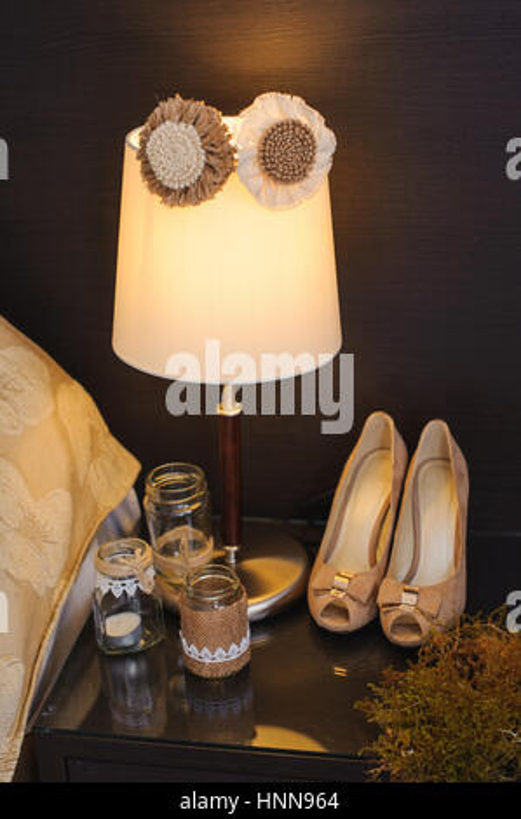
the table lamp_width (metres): 0.180
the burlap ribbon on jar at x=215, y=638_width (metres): 0.060
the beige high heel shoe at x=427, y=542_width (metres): 0.068
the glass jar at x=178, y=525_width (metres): 0.062
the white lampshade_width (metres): 0.221
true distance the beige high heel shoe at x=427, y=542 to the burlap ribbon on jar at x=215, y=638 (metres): 0.246
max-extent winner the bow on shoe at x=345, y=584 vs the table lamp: table lamp
